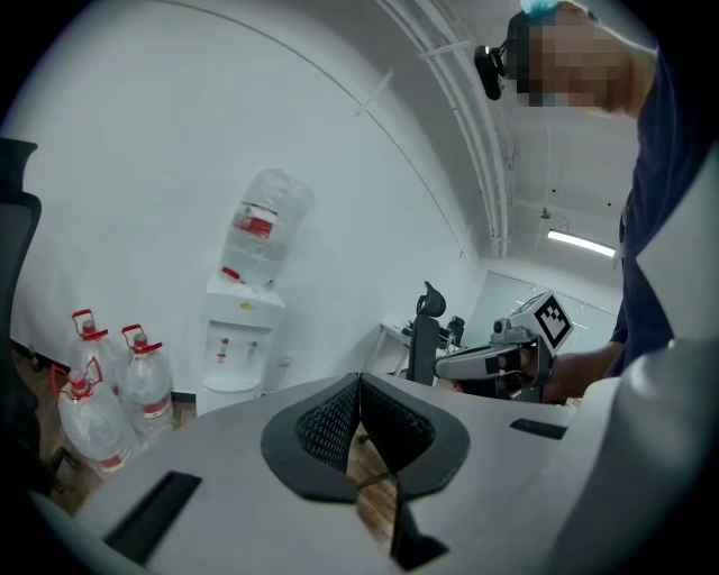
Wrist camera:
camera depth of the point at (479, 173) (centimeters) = 157.1
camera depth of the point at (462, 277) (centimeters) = 298.0
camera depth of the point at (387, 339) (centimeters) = 173.7
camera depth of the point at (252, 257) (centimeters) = 54.1
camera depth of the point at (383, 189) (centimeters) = 119.4
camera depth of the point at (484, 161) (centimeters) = 140.3
